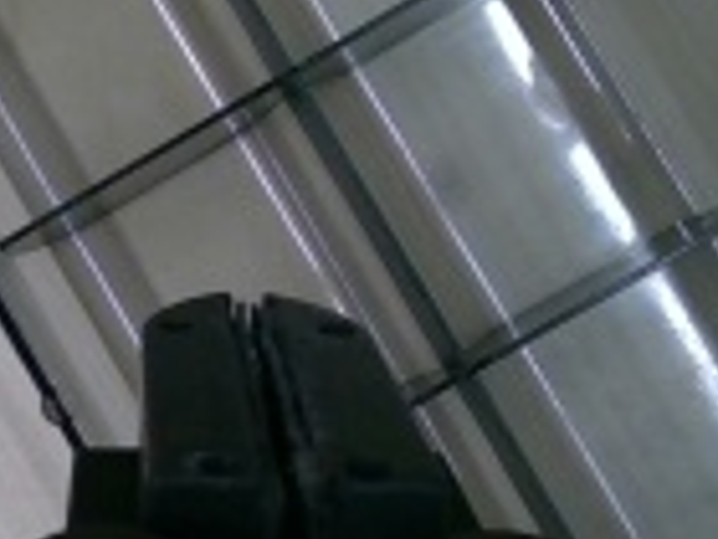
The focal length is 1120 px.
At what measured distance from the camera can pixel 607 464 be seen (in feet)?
0.730

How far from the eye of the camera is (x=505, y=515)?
220 mm

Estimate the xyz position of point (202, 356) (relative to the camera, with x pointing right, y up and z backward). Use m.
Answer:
(-0.014, -0.008, -0.097)

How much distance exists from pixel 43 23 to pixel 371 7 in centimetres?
6.4

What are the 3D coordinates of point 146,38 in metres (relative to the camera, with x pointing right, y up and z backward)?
(-0.042, 0.045, -0.216)

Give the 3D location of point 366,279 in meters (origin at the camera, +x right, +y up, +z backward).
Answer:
(0.000, -0.002, -0.219)

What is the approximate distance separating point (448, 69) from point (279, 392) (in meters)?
0.140

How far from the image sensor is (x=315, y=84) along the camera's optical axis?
220mm

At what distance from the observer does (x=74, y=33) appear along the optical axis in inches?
8.47

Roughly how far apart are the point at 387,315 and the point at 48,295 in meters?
0.066

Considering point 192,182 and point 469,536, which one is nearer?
point 469,536

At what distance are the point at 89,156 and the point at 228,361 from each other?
13.0cm

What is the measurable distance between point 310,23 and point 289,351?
13.3cm

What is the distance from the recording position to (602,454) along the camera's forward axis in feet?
0.731

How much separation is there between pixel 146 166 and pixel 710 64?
0.108m

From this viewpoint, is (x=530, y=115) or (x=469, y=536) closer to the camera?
(x=469, y=536)

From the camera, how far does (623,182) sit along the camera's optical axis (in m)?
0.225

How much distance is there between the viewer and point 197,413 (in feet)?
0.281

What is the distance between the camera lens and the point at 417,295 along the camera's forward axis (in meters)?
0.220

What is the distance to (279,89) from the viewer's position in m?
0.212
